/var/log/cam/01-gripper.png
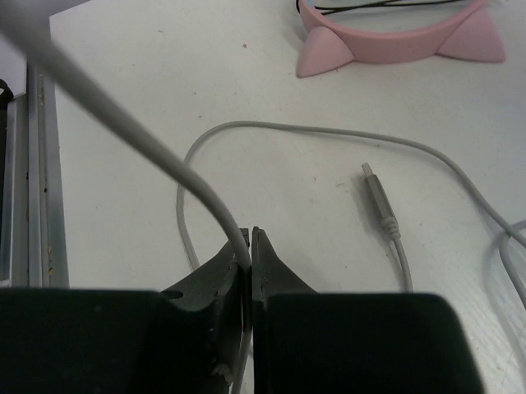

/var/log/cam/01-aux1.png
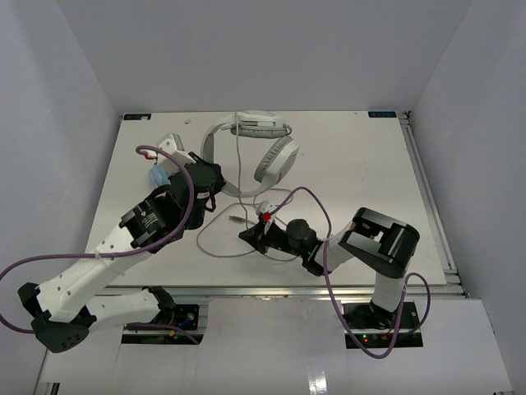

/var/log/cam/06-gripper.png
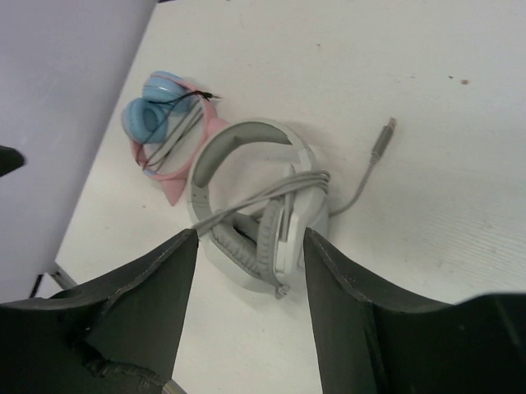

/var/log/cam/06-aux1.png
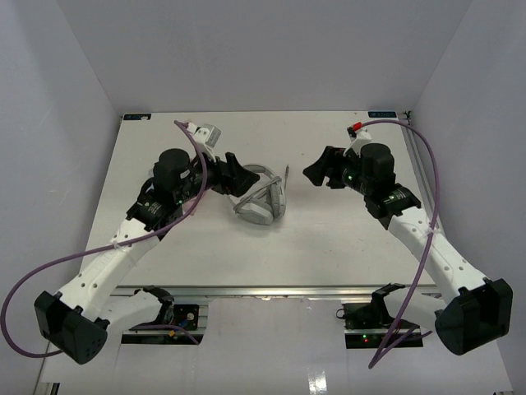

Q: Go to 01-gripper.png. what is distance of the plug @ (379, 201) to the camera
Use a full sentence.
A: The distance between the camera and the plug @ (379, 201) comes out to 20.8 centimeters.
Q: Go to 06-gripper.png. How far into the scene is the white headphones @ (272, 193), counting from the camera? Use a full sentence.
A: The depth of the white headphones @ (272, 193) is 32.5 centimeters.
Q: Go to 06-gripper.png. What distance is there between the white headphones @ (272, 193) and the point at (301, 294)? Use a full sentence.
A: The estimated distance from the point at (301, 294) to the white headphones @ (272, 193) is 14.1 centimeters.
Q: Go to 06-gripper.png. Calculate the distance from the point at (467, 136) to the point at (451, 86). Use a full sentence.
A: The distance from the point at (467, 136) to the point at (451, 86) is 6.3 centimeters.
